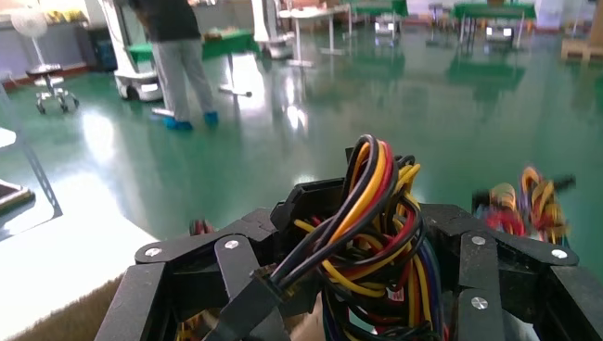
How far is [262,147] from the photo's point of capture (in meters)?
3.055

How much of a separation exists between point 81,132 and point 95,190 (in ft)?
3.972

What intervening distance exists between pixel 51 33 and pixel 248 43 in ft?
8.520

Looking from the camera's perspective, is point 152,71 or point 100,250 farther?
point 152,71

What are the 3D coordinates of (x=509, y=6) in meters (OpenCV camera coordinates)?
(3.087, -2.439, 5.772)

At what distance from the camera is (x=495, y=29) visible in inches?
238.79

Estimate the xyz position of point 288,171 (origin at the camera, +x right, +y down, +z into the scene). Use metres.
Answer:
(-0.080, 0.011, 2.671)

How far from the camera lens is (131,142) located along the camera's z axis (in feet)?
10.887

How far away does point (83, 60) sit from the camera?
17.831 feet

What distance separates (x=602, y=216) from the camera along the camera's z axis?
2008 millimetres

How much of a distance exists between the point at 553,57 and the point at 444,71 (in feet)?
4.978

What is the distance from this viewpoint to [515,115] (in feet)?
10.828

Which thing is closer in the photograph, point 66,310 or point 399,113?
point 66,310

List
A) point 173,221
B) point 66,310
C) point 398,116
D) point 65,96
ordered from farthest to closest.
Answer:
point 65,96
point 398,116
point 173,221
point 66,310

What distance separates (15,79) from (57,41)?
0.679m

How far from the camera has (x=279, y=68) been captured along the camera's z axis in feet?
16.957

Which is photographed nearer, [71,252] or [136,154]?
[71,252]

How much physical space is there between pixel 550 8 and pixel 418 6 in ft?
6.924

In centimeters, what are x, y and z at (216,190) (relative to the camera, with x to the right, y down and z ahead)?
(-51.0, 12.4, 252.4)

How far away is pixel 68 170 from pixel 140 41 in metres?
1.914

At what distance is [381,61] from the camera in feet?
17.004

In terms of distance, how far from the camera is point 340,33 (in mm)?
6942

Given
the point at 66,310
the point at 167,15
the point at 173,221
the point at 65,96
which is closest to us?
the point at 66,310
